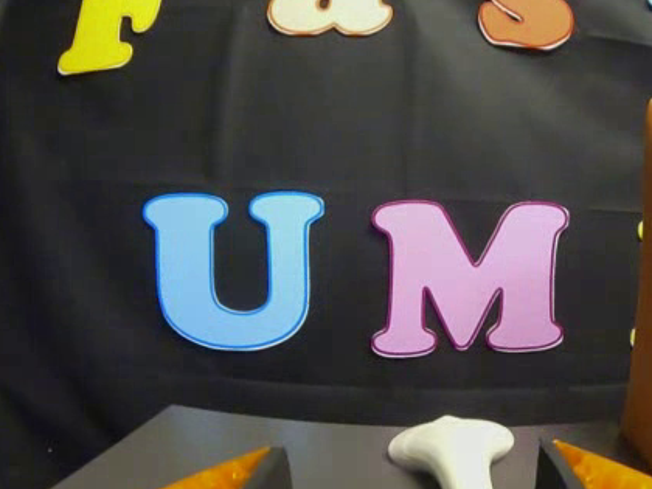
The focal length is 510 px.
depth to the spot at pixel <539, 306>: 86.9cm
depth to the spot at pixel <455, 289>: 88.9cm
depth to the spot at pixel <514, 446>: 45.8cm
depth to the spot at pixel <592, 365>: 86.0cm
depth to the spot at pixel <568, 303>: 86.3cm
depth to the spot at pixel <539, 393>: 87.4cm
